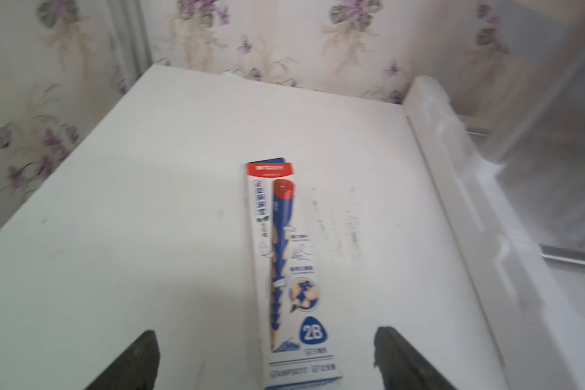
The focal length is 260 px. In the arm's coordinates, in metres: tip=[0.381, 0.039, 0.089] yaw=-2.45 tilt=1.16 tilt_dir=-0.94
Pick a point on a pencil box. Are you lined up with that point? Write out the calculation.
Pencil box: at (285, 268)
Going straight down, the gripper lands at: (252, 375)
Gap right in the image ≈ 0.021 m
Gap up in the image ≈ 0.062 m
Image right, in the arm's axes = (cos(yaw), sin(yaw)) = (cos(-2.45), sin(-2.45)) = (-0.770, -0.638)
Image up, in the arm's axes = (-sin(yaw), cos(yaw)) = (0.638, -0.770)
Move = gap right × image right + gap up × image up = 0.021 × (-0.770, -0.638) + 0.062 × (0.638, -0.770) = (0.023, -0.061) m
New position = tip + move = (0.381, 0.039) + (0.023, -0.061) = (0.404, -0.022) m
Length of the move = √(0.023² + (-0.061)²) = 0.065 m
Lined up (within 0.02 m)? 0.065 ≥ 0.02, so no
